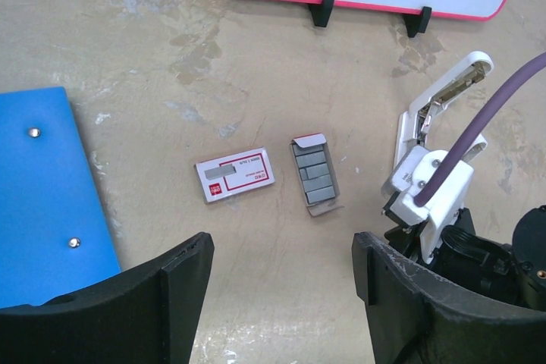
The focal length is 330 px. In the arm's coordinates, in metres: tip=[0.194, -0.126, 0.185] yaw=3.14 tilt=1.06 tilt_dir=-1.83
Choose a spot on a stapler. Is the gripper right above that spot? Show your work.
Stapler: at (442, 94)
Going straight down, the gripper lands at: (217, 241)
Gap right in the image ≈ 0.230 m
Gap up in the image ≈ 0.164 m
Image right, in the arm's axes = (cos(yaw), sin(yaw)) = (cos(3.14), sin(3.14)) = (-1.000, 0.002)
Image up, in the arm's axes = (-sin(yaw), cos(yaw)) = (-0.002, -1.000)
Move = gap right × image right + gap up × image up = 0.230 × (-1.000, 0.002) + 0.164 × (-0.002, -1.000) = (-0.230, -0.164) m
Goal = tip + move = (0.194, -0.126) + (-0.230, -0.164) = (-0.036, -0.290) m
Distance to move = √((-0.230)² + (-0.164)²) = 0.282 m
Lined up (within 0.02 m)? 0.282 ≥ 0.02, so no
